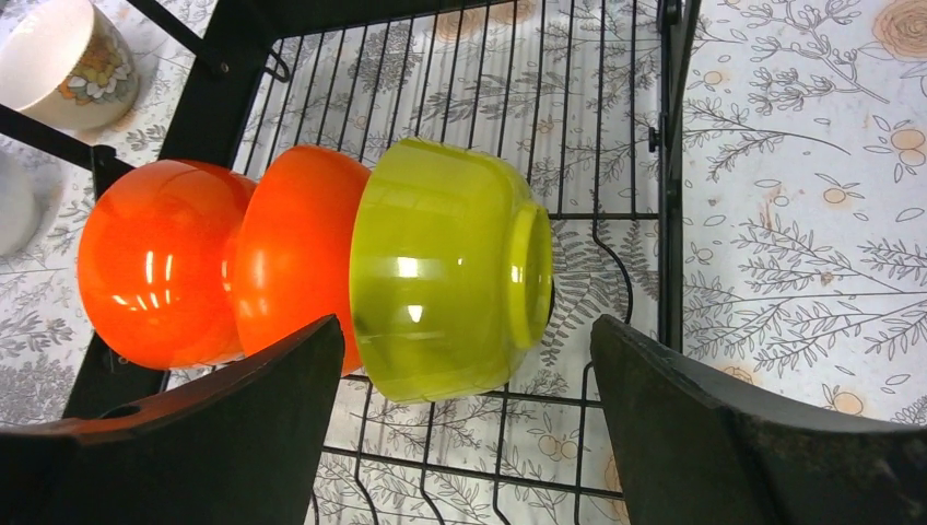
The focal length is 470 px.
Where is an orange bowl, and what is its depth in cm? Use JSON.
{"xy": [155, 251], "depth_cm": 19.7}
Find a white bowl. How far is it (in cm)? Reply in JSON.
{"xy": [69, 77], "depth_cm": 35.8}
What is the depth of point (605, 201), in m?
0.260
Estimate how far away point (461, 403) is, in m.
0.249
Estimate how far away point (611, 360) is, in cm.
12.8
